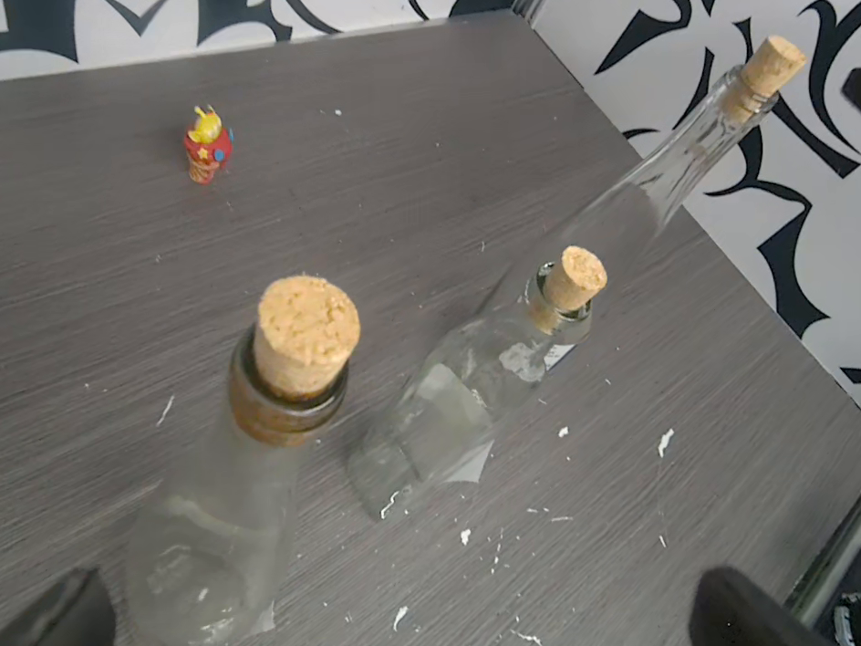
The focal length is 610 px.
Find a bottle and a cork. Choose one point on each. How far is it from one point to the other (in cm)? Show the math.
Bottle: pixel (425, 444), depth: about 36.0 cm
Cork: pixel (285, 357), depth: about 13.9 cm
Offset across the image: about 9.2 cm
Depth offset = 36.0 - 13.9 = 22.1 cm
Distance = sqrt(offset across the image^2 + depth offset^2) = sqrt(9.2^2 + 22.1^2) = 23.9 cm
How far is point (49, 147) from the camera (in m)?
0.53
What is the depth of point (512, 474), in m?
0.51
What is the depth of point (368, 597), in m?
0.42
